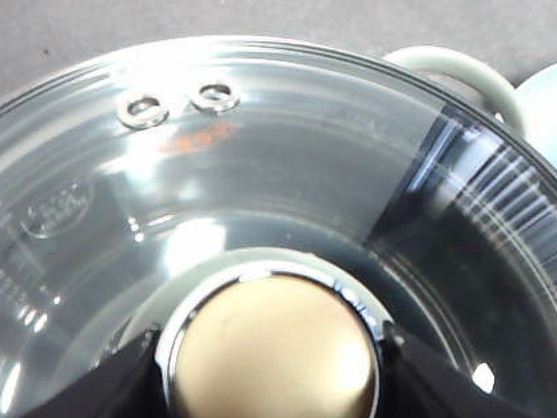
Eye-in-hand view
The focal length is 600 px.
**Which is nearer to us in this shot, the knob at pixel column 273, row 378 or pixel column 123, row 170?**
The knob at pixel column 273, row 378

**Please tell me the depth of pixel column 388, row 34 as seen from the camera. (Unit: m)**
0.389 meters

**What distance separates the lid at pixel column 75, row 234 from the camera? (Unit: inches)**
8.2 inches

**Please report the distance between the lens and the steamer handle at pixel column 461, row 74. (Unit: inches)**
9.1 inches

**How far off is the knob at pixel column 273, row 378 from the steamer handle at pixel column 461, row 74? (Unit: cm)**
16.1 centimeters

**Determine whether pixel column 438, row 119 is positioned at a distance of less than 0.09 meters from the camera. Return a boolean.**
False

